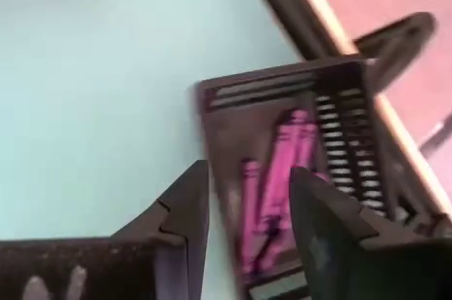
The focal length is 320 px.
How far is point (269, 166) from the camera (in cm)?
23.0
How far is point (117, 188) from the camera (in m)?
0.21
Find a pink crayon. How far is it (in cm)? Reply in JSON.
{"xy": [251, 167], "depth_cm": 22.7}
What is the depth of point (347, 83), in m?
0.21
